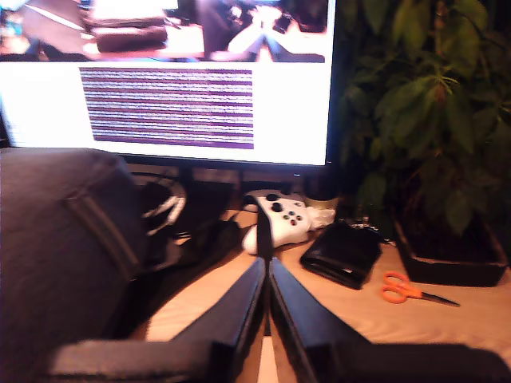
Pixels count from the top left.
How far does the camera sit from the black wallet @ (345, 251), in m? 0.519 metres.
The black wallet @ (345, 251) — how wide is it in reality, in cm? 8.6 centimetres.
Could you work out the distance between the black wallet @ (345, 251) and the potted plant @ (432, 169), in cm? 16.1 centimetres.
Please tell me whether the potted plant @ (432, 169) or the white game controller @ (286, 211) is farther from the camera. The white game controller.
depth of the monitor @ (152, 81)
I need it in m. 0.537 metres.
